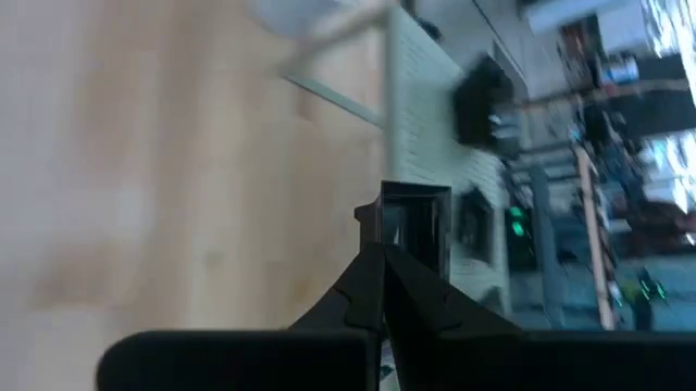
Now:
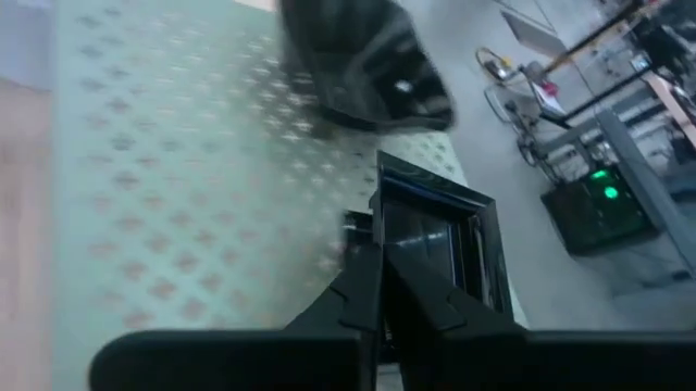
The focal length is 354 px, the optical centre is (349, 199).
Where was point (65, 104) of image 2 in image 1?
[395, 95]
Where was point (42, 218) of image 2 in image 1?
[262, 120]
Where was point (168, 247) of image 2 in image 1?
[416, 176]
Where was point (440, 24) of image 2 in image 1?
[442, 31]
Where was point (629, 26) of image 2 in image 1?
[581, 100]
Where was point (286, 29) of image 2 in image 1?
[468, 82]
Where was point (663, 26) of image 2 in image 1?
[603, 112]
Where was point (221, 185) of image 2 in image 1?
[429, 154]
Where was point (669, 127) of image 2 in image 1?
[576, 195]
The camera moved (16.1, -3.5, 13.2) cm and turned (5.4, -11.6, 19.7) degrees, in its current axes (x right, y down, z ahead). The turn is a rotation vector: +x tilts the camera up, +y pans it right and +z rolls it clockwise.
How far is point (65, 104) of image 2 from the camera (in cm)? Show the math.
Same point in image 1: (395, 95)
Lens distortion: small
Corrected for the turn = (395, 95) rotated by (-5.4, 11.6, -19.7) degrees = (434, 105)
Shift in x = 434 − 65 = 369 px
Pixels from centre = 434 − 349 = 85 px
Depth = (focal length × move right − pixels from centre × move ahead) / shift = (354 × 16.1 − 85 × 13.2) / 369 = (5699.4 − 1122) / 369 = 4577.4 / 369 = 12.4 cm
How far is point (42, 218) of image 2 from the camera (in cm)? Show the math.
Same point in image 1: (262, 120)
Lens distortion: small
Corrected for the turn = (262, 120) rotated by (-5.4, 11.6, -19.7) degrees = (320, 176)
Shift in x = 320 − 42 = 278 px
Pixels from centre = 320 − 349 = -29 px
Depth = (focal length × move right − pixels from centre × move ahead) / shift = (354 × 16.1 − (-29) × 13.2) / 278 = (5699.4 − (-382.8)) / 278 = 6082.2 / 278 = 21.9 cm
